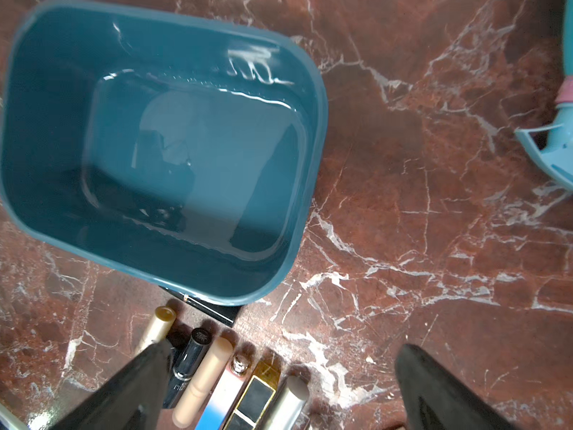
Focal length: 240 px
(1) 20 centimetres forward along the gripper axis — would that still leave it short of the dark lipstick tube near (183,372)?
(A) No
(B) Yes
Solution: (A) No
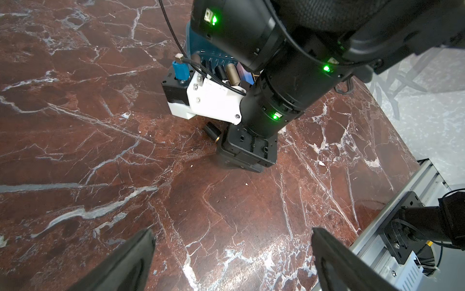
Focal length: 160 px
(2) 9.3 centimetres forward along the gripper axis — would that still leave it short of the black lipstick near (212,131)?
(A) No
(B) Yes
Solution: (B) Yes
